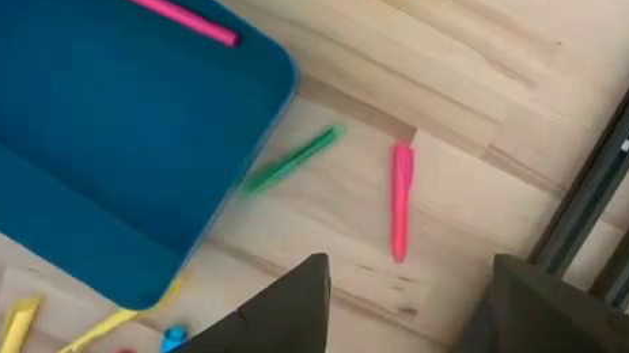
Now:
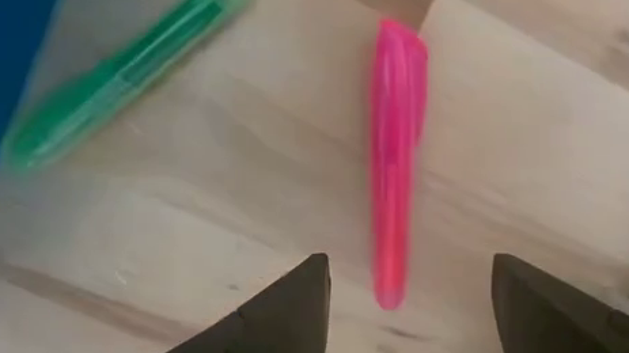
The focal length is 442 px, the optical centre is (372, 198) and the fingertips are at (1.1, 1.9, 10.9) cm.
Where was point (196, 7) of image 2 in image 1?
[326, 137]
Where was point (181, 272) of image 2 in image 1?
[301, 246]
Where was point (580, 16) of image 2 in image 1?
[473, 139]
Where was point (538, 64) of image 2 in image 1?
[458, 157]
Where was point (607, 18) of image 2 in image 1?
[484, 140]
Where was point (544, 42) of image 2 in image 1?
[459, 149]
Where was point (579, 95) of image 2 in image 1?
[476, 169]
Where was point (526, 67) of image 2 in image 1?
[453, 158]
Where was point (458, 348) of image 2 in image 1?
[435, 287]
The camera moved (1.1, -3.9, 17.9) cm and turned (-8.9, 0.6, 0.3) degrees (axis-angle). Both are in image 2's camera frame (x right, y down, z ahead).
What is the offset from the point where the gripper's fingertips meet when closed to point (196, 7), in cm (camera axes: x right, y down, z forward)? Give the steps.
Match in image 1: (326, 137)
Lens distortion: small
Corrected for the turn = (326, 137) rotated by (8.9, -0.6, -0.3) degrees = (319, 65)
Shift in x = 319 − 196 = 123 px
Pixels from centre = 319 − 372 = -53 px
Depth = (focal length × move right − pixels from centre × move ahead) / shift = (442 × 1.1 − (-53) × 17.9) / 123 = (486.2 − (-948.7)) / 123 = 1434.9 / 123 = 11.7 cm
Right of the camera = (x − centre x) × depth / focal length = (196 − 372) × 11.7 / 442 = -4.7 cm
Down from the camera = (y − centre y) × depth / focal length = (7 − 198) × 11.7 / 442 = -5.1 cm
Offset = (right, down, depth) − fingertips = (-4.7, -5.1, 11.7) − (1.1, 1.9, 10.9) = (-5.8, -7.0, 0.8) cm
Between the fingers? no
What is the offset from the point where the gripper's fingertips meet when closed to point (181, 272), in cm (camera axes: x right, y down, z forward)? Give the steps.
Match in image 1: (301, 246)
Lens distortion: small
Corrected for the turn = (301, 246) rotated by (8.9, -0.6, -0.3) degrees = (297, 178)
Shift in x = 297 − 181 = 116 px
Pixels from centre = 297 − 372 = -75 px
Depth = (focal length × move right − pixels from centre × move ahead) / shift = (442 × 1.1 − (-75) × 17.9) / 116 = (486.2 − (-1342.5)) / 116 = 1828.7 / 116 = 15.8 cm
Right of the camera = (x − centre x) × depth / focal length = (181 − 372) × 15.8 / 442 = -6.8 cm
Down from the camera = (y − centre y) × depth / focal length = (272 − 198) × 15.8 / 442 = 2.6 cm
Offset = (right, down, depth) − fingertips = (-6.8, 2.6, 15.8) − (1.1, 1.9, 10.9) = (-7.9, 0.7, 4.9) cm
Between the fingers? no
